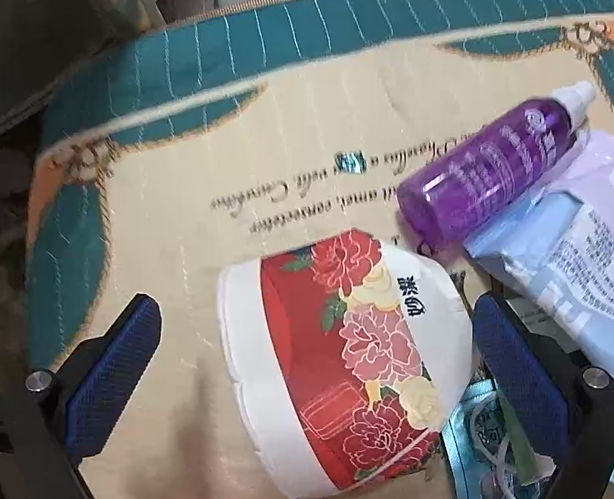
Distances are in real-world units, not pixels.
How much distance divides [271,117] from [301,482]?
0.522ft

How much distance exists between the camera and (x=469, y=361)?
0.375 feet

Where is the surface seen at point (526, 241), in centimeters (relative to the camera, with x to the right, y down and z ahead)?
(8.0, -0.1, 12.7)

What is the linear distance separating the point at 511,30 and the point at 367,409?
0.705 feet

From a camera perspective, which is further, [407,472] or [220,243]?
[220,243]

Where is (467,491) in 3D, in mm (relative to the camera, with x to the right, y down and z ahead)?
(59, 95, 120)

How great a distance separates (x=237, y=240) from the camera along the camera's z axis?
0.169m

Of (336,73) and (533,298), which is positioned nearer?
(533,298)

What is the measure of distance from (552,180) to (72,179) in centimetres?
24.1

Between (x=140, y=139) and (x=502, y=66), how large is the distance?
0.201 metres

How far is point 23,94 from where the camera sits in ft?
0.745

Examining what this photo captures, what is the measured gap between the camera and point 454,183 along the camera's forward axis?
0.443 ft

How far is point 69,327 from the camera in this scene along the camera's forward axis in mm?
167

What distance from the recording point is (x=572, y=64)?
17.1 centimetres

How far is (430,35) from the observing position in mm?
186

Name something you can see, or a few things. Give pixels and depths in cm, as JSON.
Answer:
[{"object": "quilted mat", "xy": [254, 73], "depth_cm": 19.1}, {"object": "small teal sachet", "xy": [481, 465], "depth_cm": 12.2}, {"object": "red-and-white flowered packet", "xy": [350, 365], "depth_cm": 11.9}, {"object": "purple spray bottle", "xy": [493, 169], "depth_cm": 13.4}]

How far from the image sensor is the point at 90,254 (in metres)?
0.176

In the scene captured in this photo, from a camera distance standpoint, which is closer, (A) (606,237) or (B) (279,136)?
(A) (606,237)
